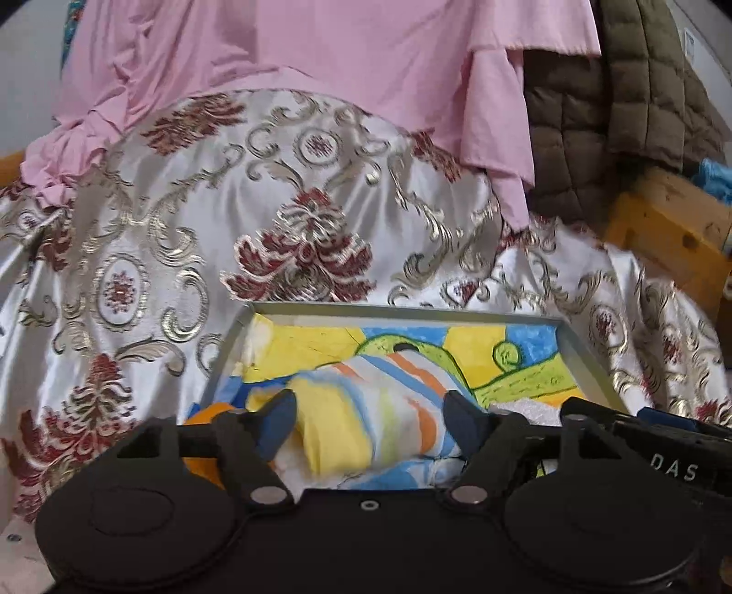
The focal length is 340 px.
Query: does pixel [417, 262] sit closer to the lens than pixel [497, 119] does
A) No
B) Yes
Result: B) Yes
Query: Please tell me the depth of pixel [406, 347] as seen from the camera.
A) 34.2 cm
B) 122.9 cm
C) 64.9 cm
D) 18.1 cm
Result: A) 34.2 cm
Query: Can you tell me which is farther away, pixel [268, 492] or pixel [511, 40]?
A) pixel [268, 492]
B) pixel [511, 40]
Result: B) pixel [511, 40]
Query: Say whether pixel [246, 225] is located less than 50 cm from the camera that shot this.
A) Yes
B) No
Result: A) Yes
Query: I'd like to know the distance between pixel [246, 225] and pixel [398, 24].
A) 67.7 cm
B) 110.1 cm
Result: A) 67.7 cm
